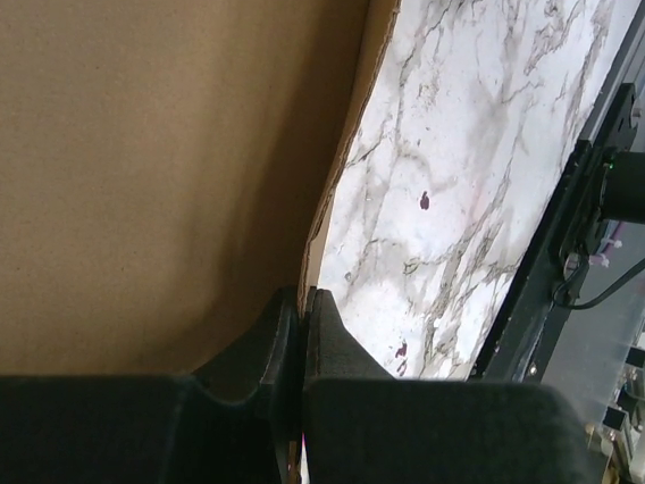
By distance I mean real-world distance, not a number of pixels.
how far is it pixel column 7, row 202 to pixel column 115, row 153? roughly 2.7 cm
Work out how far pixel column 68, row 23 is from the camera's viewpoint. roughly 10.2 cm
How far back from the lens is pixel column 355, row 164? roughly 18.1 cm
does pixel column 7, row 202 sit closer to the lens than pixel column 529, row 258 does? yes
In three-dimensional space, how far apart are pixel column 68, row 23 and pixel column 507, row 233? roughly 27.4 cm
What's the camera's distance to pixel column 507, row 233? roughly 30.0 cm
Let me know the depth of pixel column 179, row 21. roughly 11.9 cm
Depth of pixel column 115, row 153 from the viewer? roughly 11.4 cm
